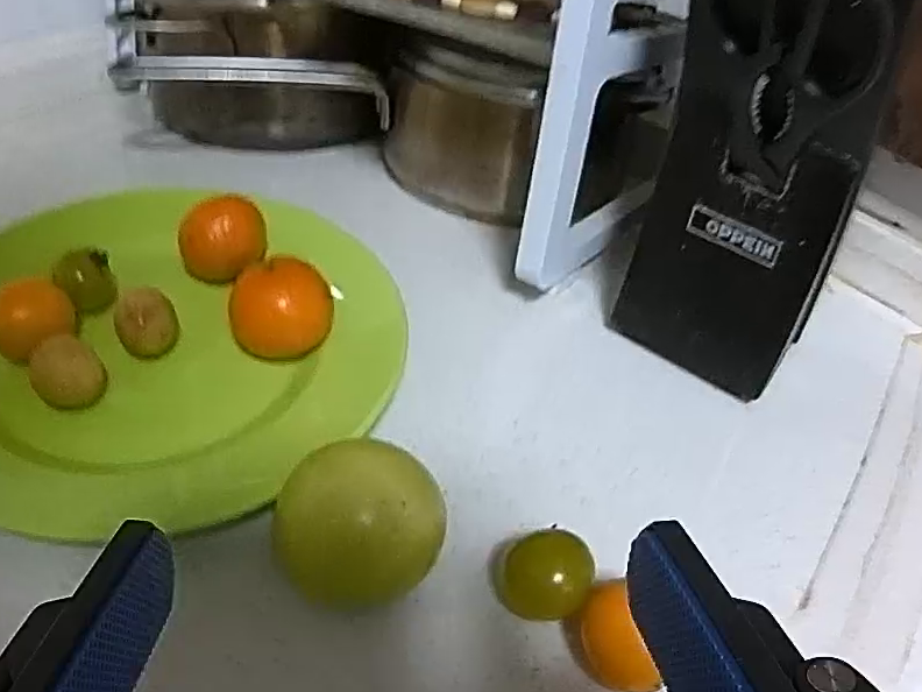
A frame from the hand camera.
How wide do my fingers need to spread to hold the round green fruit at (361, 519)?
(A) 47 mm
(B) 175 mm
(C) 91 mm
A
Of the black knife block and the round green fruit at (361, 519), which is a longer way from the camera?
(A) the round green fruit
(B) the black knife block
B
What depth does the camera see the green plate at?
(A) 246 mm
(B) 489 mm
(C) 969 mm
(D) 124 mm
A
